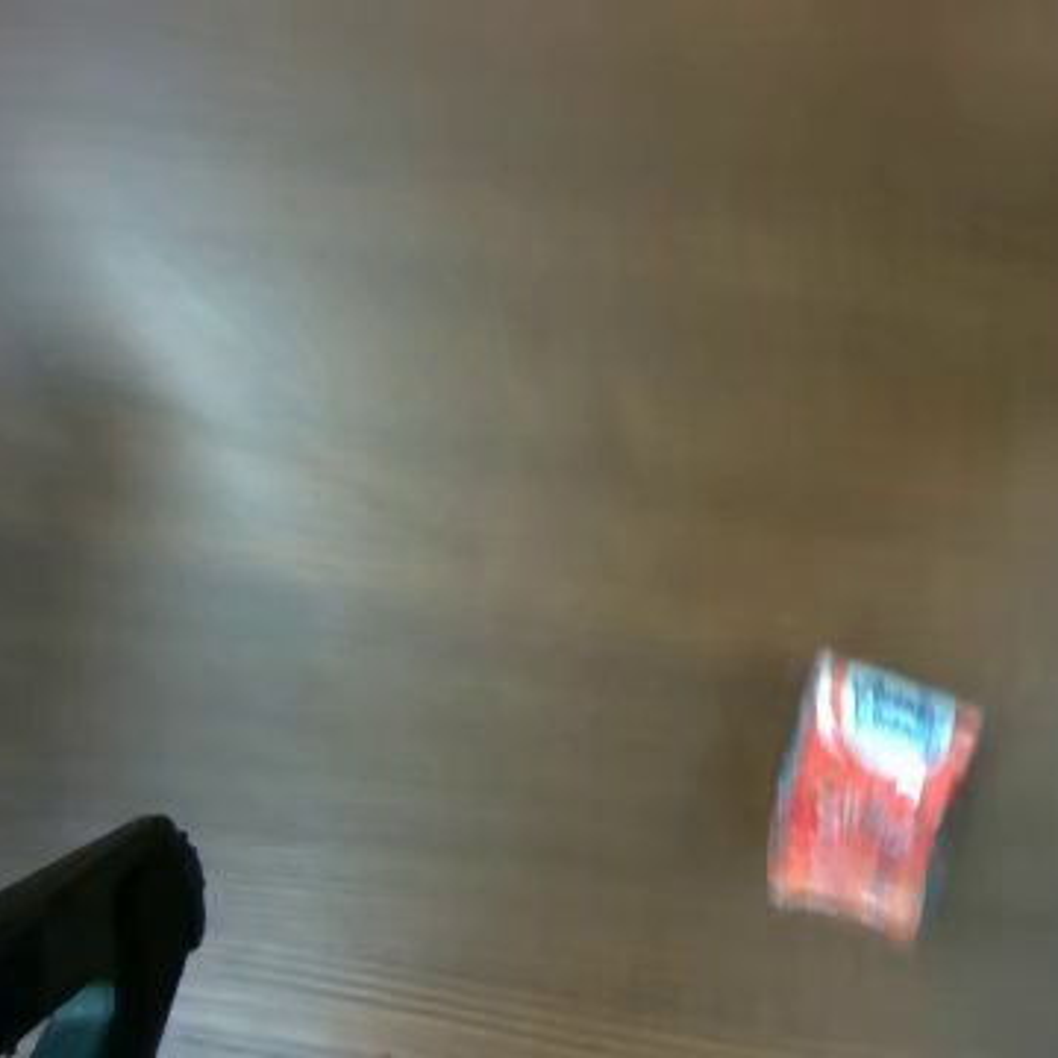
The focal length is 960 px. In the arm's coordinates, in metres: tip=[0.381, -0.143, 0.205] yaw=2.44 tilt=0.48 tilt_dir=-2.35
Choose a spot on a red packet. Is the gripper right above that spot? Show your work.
Red packet: pixel (880, 762)
Where the gripper would land: (642, 651)
Error right in the image ≈ 0.072 m
Error up in the image ≈ -0.031 m
Image right, in the arm's axes = (cos(yaw), sin(yaw)) = (cos(2.44), sin(2.44)) = (-0.764, 0.645)
Image up, in the arm's axes = (-sin(yaw), cos(yaw)) = (-0.645, -0.764)
Move = error right * image right + error up * image up = 0.072 * (-0.764, 0.645) + (-0.031) * (-0.645, -0.764) = (-0.035, 0.070) m
New position = tip + move = (0.381, -0.143) + (-0.035, 0.070) = (0.346, -0.073) m
Length of the move = sqrt((-0.035)^2 + 0.070^2) = 0.078 m
Lined up (within 0.02 m)? 0.078 >= 0.02, so no
